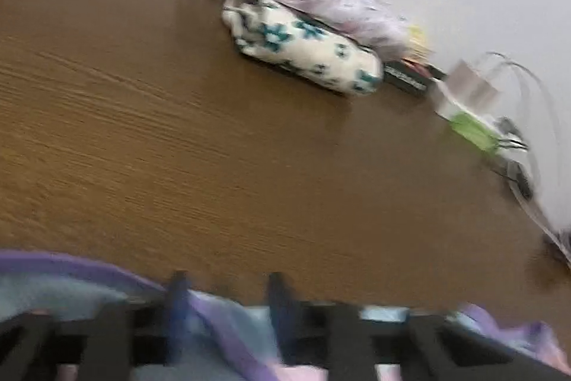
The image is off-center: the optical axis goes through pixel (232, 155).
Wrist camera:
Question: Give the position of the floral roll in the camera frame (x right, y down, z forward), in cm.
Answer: (7.3, -12.1, 38.9)

